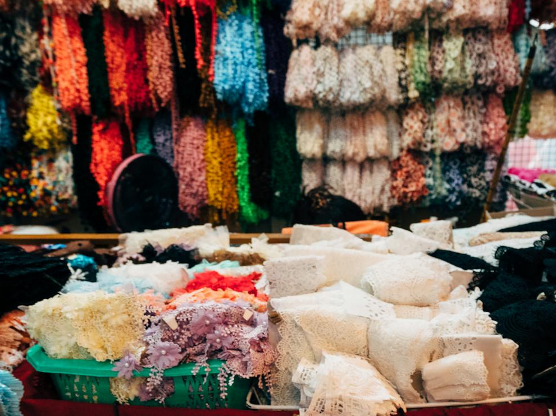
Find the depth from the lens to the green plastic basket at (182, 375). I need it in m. 0.820
